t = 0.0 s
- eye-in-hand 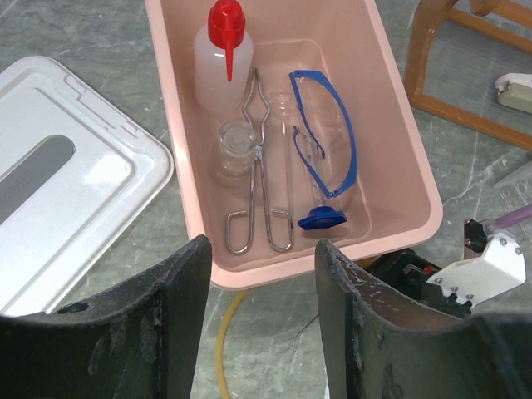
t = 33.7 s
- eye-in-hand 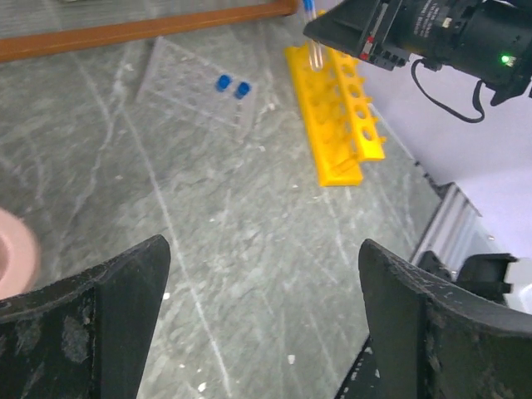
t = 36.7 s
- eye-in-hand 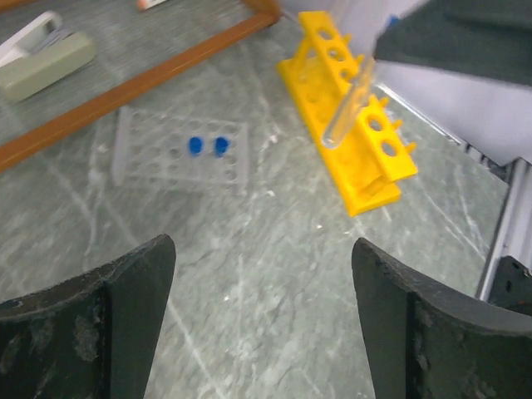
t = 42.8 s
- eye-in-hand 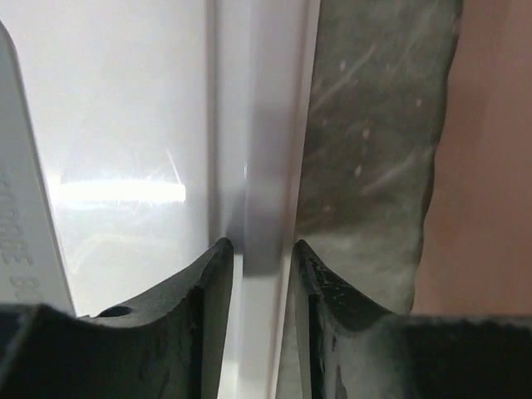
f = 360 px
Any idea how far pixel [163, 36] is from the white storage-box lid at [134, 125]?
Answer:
About 1.3 inches
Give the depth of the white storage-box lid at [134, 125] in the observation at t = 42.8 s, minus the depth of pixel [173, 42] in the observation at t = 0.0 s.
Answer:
-7.3 inches
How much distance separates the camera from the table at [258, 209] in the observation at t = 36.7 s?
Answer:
About 15.9 inches
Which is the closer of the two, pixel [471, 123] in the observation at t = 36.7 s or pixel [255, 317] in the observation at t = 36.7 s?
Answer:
Pixel [255, 317] in the observation at t = 36.7 s
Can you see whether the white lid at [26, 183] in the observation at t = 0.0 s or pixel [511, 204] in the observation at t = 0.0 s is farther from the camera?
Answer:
Pixel [511, 204] in the observation at t = 0.0 s
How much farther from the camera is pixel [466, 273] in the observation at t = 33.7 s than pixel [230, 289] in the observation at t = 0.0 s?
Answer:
7.3 inches
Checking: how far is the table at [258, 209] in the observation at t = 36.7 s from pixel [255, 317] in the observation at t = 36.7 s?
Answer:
About 4.6 inches
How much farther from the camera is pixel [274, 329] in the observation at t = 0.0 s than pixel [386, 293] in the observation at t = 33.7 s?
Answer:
11.5 inches
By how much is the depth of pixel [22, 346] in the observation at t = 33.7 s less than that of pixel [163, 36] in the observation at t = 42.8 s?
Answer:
2.2 inches
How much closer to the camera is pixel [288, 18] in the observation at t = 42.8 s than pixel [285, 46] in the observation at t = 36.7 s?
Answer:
15.9 inches
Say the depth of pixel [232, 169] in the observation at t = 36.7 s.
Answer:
About 15.6 inches
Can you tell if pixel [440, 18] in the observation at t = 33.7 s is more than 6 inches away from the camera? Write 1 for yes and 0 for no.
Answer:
1
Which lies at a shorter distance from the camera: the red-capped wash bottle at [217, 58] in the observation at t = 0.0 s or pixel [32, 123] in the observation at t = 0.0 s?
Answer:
The red-capped wash bottle at [217, 58] in the observation at t = 0.0 s
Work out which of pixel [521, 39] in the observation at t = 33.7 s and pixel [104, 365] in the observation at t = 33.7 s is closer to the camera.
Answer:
Pixel [104, 365] in the observation at t = 33.7 s
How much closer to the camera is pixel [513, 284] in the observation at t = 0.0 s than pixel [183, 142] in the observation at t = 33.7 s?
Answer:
5.8 inches
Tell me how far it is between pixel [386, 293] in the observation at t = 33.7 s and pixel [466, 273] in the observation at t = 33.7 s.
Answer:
About 16.0 inches
